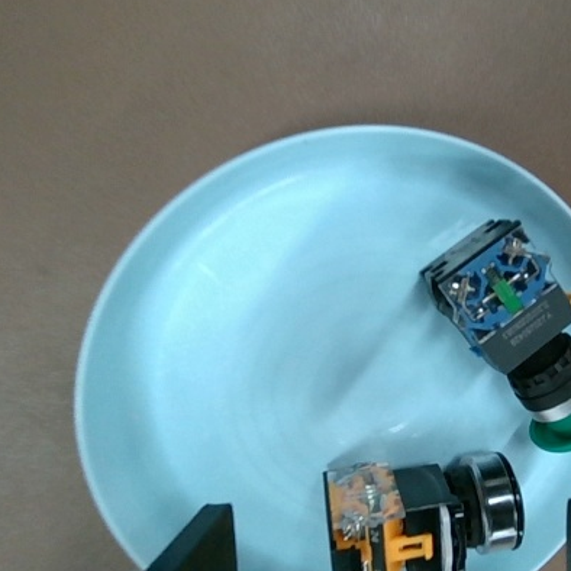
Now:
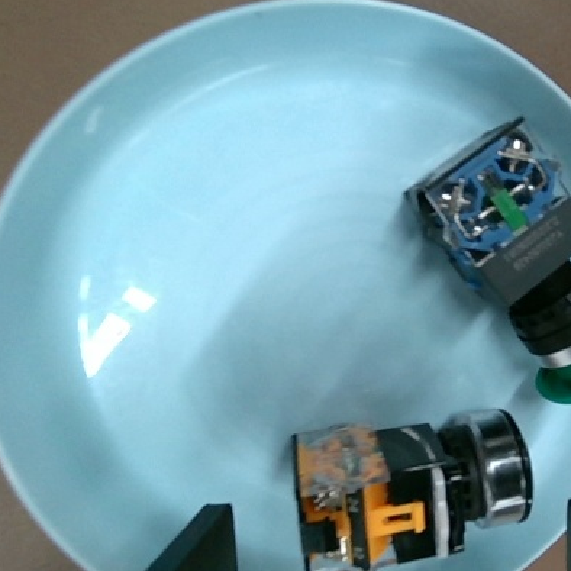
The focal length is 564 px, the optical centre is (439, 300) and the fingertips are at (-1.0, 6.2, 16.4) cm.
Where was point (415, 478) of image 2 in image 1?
[425, 515]
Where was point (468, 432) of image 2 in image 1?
[470, 473]
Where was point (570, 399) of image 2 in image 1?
[557, 448]
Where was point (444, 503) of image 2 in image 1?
[449, 536]
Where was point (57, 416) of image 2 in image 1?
[135, 453]
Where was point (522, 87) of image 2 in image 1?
[520, 188]
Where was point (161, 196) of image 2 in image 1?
[220, 277]
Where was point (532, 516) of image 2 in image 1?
[523, 545]
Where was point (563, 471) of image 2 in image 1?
[550, 505]
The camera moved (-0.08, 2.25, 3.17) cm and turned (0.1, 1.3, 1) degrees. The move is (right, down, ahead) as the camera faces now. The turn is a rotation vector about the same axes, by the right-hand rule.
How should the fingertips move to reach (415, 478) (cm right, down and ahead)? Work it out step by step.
In image 1: (425, 515)
Lens distortion: small
Without the rotation = (425, 515) rotated by (-0.1, -1.3, -1) degrees = (416, 517)
Parallax in y = 517 - 478 = 39 px
Pixels from centre = 517 - 300 = 217 px
Depth = (focal length × move down - pixels from centre × move ahead) / parallax = (564 × 2.25 - 217 × 3.17) / 39 = (1269 - 687.89) / 39 = 581.11 / 39 = 14.9 cm
Right of the camera = (x - centre x) × depth / focal length = (415 - 439) × 14.9 / 564 = -0.6 cm
Down from the camera = (y - centre y) × depth / focal length = (478 - 300) × 14.9 / 564 = 4.7 cm
Offset = (right, down, depth) - fingertips = (-0.6, 4.7, 14.9) - (-1.0, 6.2, 16.4) = (0.4, -1.5, -1.5) cm
Would closing now pinch that exact spot? maybe
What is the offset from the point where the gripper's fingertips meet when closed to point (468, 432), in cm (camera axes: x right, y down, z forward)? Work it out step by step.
In image 1: (470, 473)
Lens distortion: small
Without the rotation = (470, 473) rotated by (-0.1, -1.3, -1) degrees = (460, 473)
Parallax in y = 473 - 432 = 41 px
Pixels from centre = 473 - 300 = 173 px
Depth = (focal length × move down - pixels from centre × move ahead) / parallax = (564 × 2.25 - 173 × 3.17) / 41 = (1269 - 548.41) / 41 = 720.59 / 41 = 17.6 cm
Right of the camera = (x - centre x) × depth / focal length = (468 - 439) × 17.6 / 564 = 0.9 cm
Down from the camera = (y - centre y) × depth / focal length = (432 - 300) × 17.6 / 564 = 4.1 cm
Offset = (right, down, depth) - fingertips = (0.9, 4.1, 17.6) - (-1.0, 6.2, 16.4) = (1.9, -2.1, 1.2) cm
Would closing now pinch that exact spot? no
